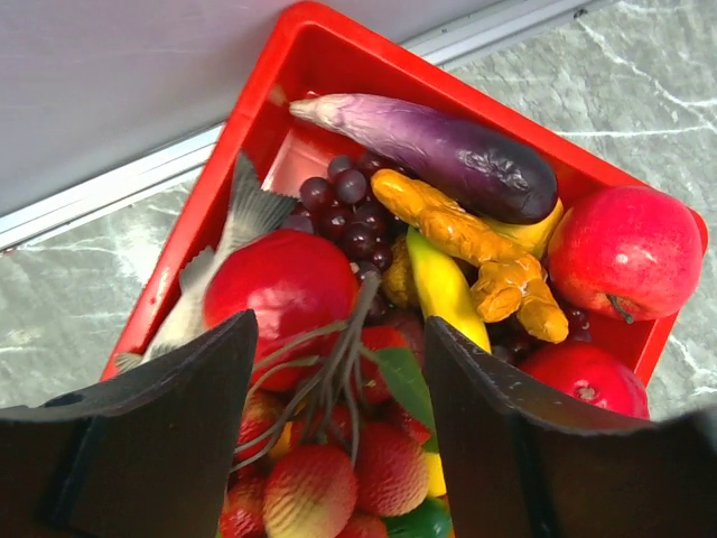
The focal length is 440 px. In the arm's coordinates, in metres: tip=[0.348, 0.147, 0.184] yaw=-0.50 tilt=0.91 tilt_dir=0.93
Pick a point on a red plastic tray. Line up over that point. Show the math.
Red plastic tray: pixel (319, 53)
Going straight down, the gripper lands at: (326, 313)
Gap right in the picture ~ 0.001 m
Gap up in the picture ~ 0.149 m
Picture right, in the arm's axes = (cos(yaw), sin(yaw)) = (cos(-0.50), sin(-0.50)) = (0.878, -0.479)
Picture up, in the arm's axes = (-sin(yaw), cos(yaw)) = (0.479, 0.878)
Move = gap right * picture right + gap up * picture up = 0.001 * (0.878, -0.479) + 0.149 * (0.479, 0.878) = (0.072, 0.130) m
New position = tip + move = (0.348, 0.147) + (0.072, 0.130) = (0.420, 0.277) m
Length of the move = sqrt(0.072**2 + 0.130**2) = 0.149 m
Lined up to begin with (within 0.02 m)? 0.149 >= 0.02, so no
